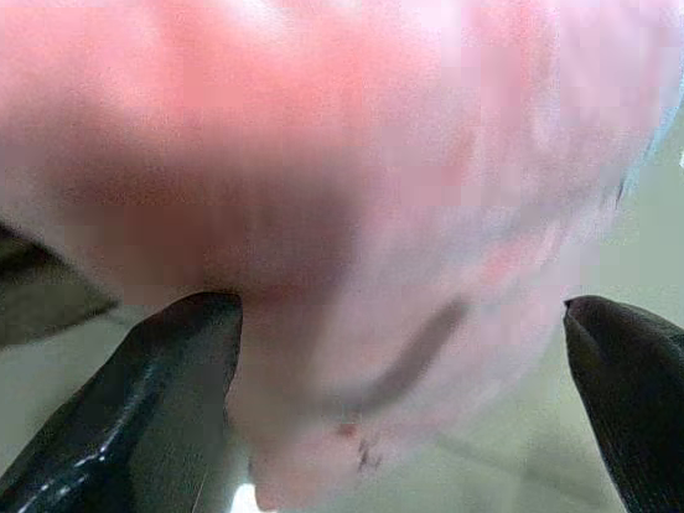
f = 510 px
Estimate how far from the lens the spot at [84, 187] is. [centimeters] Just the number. 8.1
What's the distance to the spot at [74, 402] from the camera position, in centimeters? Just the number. 6.7
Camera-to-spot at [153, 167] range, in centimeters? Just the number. 7.9
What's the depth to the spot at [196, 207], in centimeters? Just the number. 8.5
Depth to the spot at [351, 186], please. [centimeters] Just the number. 8.6
